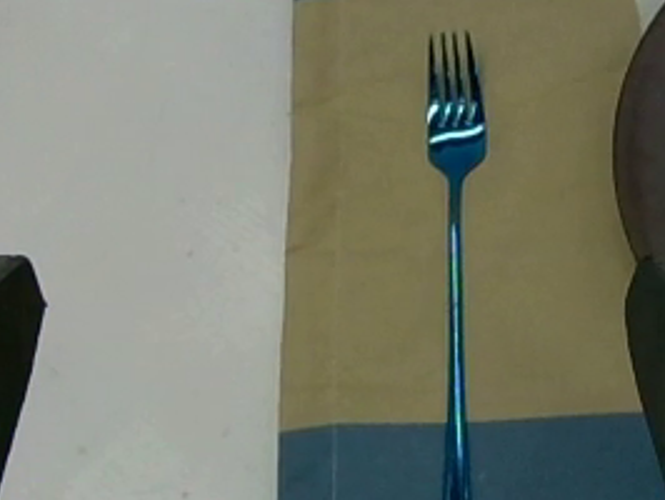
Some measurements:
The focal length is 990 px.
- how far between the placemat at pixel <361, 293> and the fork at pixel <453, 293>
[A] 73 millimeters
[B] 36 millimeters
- [B] 36 millimeters
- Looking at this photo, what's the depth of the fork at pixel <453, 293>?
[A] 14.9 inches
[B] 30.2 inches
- [A] 14.9 inches
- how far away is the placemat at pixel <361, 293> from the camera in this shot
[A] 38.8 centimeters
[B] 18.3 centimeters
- [A] 38.8 centimeters
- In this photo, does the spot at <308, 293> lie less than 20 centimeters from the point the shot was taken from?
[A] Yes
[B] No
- [B] No
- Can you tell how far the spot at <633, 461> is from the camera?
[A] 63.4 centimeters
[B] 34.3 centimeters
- [B] 34.3 centimeters
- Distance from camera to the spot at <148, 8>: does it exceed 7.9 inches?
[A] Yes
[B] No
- [A] Yes
